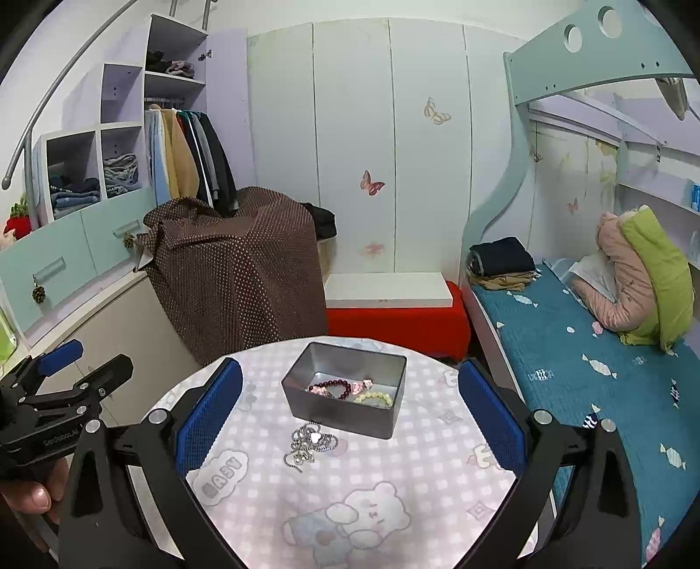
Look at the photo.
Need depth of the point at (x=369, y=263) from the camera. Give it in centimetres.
149.5cm
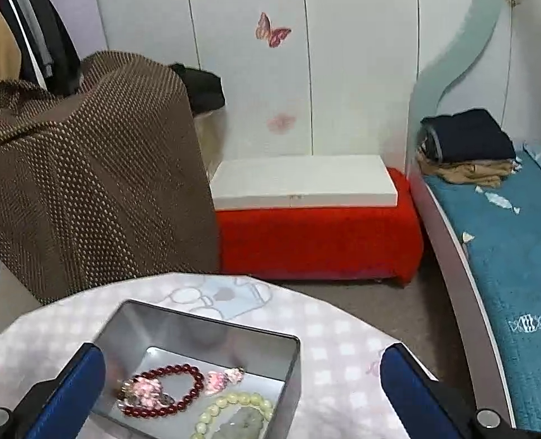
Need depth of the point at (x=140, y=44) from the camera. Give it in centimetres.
110.8cm
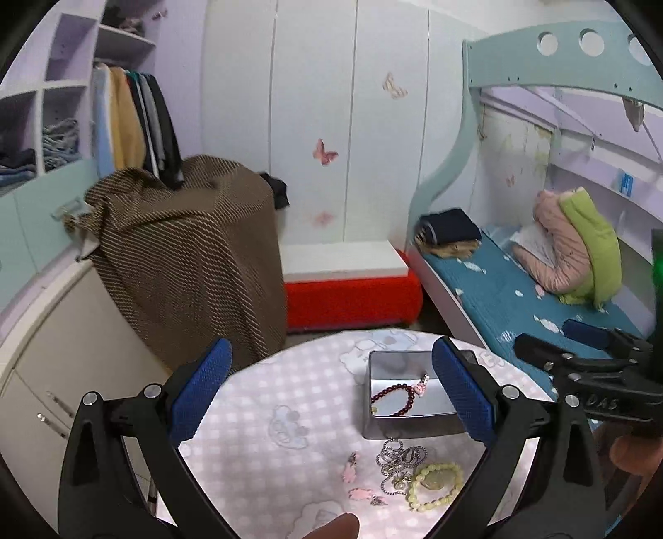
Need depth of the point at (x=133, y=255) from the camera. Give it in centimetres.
54.0cm
